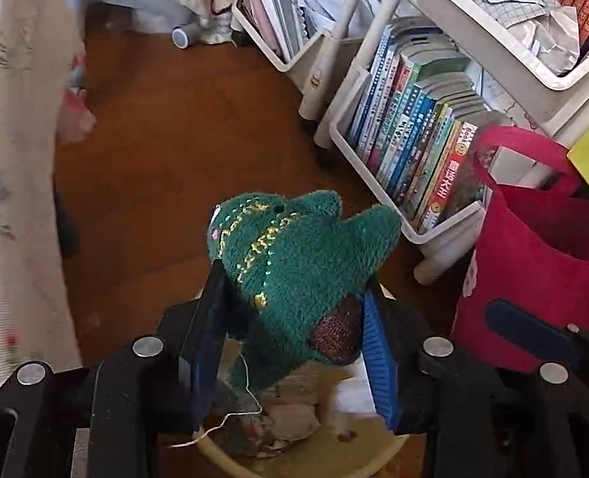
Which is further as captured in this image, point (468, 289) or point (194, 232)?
point (194, 232)

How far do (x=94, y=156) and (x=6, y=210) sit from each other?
542mm

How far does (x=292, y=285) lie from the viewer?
0.337ft

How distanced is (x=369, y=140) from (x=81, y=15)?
61.8 centimetres

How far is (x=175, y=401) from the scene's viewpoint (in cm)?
7.1

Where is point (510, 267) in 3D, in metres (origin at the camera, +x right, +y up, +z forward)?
(0.230, -0.038, 0.384)

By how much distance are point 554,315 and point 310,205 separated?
0.385 m

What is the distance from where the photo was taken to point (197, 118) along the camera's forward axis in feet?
2.335

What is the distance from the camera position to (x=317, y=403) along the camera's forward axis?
0.485 metres

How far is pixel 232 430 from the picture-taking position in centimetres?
43.0

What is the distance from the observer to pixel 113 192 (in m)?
0.597

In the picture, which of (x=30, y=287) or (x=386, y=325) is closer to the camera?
(x=386, y=325)

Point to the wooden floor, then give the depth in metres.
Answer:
(174, 137), 0.678 metres

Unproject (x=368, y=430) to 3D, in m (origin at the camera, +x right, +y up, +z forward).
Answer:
(0.070, -0.188, 0.352)

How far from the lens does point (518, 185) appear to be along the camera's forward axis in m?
0.423

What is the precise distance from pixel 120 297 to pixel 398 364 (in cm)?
52.5

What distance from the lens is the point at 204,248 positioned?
1.967ft
